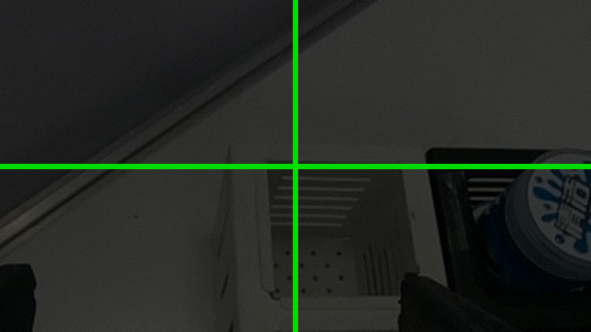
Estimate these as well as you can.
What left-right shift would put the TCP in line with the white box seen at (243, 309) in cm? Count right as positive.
0.7

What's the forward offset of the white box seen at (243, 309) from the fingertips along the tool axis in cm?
8.5

